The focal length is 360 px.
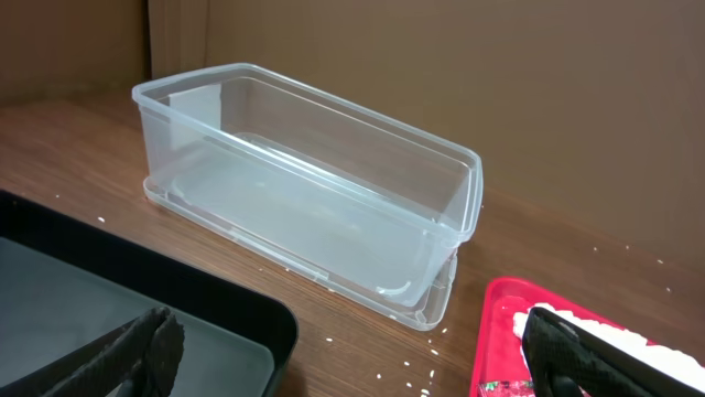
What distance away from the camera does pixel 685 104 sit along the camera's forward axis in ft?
1.523

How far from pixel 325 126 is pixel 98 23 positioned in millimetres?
369

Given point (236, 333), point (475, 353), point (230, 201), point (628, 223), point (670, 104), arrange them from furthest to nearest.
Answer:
point (628, 223), point (670, 104), point (230, 201), point (475, 353), point (236, 333)

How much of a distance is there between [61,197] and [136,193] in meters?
0.061

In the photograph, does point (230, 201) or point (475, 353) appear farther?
point (230, 201)

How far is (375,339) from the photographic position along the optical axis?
0.969 ft

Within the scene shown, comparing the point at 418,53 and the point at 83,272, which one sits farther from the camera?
the point at 418,53

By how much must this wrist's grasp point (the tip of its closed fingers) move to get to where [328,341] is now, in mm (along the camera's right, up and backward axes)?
(-18, -78, -187)

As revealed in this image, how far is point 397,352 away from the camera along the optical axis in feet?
0.954

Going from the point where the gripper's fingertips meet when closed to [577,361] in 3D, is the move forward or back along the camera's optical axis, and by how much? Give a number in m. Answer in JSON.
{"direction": "back", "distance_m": 0.023}

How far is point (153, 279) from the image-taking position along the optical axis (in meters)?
0.260

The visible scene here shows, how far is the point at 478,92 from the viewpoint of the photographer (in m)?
0.547

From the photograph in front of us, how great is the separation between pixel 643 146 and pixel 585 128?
0.262ft

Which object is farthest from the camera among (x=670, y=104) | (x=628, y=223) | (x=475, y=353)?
(x=628, y=223)

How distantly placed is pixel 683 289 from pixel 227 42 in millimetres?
826

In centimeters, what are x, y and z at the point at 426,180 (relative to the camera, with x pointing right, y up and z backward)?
(9.0, 2.4, -44.1)

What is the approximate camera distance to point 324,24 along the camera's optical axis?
0.583 meters

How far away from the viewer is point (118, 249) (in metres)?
0.256

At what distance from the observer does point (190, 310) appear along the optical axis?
10.43 inches

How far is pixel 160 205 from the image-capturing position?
358 millimetres

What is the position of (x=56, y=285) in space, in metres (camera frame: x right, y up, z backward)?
(-0.216, -0.062, -0.257)

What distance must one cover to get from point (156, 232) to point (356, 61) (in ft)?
1.359

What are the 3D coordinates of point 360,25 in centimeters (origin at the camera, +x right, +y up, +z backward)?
(1.2, 27.5, -56.5)

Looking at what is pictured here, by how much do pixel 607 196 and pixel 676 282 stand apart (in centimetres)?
14.7

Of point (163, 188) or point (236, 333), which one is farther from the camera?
point (163, 188)

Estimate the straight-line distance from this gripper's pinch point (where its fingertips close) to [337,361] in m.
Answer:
0.197

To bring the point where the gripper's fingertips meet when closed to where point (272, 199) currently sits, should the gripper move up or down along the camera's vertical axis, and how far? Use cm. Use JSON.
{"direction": "up", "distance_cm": 3.4}
